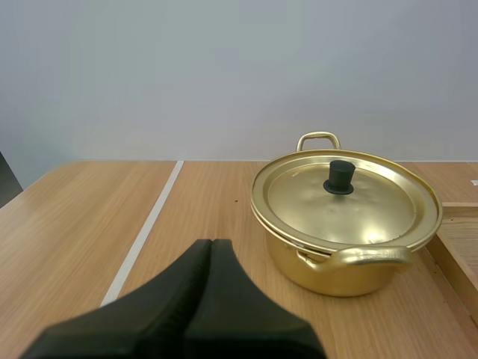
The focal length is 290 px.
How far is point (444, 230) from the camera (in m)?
0.319
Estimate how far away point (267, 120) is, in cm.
45.5
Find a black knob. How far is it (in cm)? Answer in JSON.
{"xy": [340, 171], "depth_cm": 25.8}
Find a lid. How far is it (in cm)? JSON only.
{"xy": [331, 201], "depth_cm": 25.8}
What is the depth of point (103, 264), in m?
0.299
